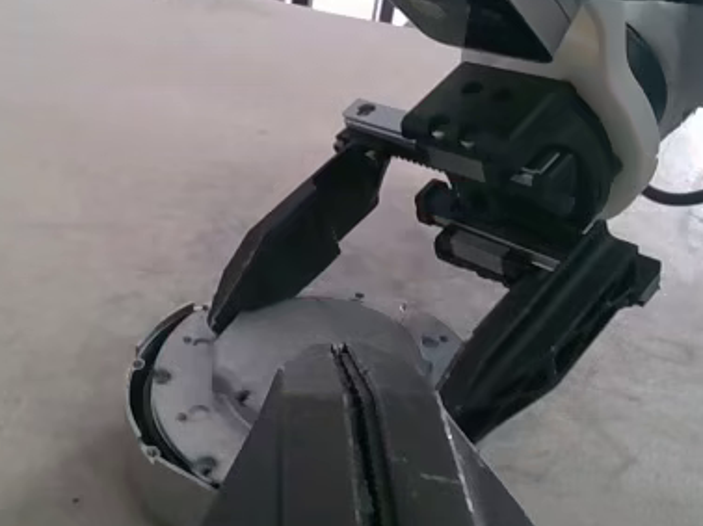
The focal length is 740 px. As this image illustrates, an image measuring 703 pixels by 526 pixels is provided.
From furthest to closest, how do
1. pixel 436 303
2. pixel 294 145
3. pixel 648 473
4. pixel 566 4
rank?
pixel 294 145, pixel 436 303, pixel 648 473, pixel 566 4

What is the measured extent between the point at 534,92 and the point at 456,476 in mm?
149

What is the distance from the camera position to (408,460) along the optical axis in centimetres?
6.7

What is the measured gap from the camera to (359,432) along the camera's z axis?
7.1cm

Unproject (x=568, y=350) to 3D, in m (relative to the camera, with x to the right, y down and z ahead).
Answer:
(0.048, 0.020, 0.168)

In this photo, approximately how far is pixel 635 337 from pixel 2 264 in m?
0.237

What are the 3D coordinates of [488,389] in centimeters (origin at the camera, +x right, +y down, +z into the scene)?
(2.9, 2.7, 15.8)

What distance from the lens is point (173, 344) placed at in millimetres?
202

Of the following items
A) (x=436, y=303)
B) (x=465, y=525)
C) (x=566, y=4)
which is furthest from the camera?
(x=436, y=303)

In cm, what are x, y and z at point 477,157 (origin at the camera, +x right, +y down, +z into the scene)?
(3.1, -2.7, 19.2)

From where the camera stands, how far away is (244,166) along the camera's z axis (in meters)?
0.358

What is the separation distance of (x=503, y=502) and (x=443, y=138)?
0.461 feet

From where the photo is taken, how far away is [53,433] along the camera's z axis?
193mm

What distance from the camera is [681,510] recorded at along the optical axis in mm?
209

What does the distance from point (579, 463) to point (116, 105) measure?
31.0 centimetres

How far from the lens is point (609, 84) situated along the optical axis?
195mm

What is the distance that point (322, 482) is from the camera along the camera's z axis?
6.5 centimetres

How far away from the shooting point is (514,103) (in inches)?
7.70

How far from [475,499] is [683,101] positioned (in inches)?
8.30

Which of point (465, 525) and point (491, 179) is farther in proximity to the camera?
point (491, 179)

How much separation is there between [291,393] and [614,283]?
12.0cm

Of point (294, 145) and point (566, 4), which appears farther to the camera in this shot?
point (294, 145)
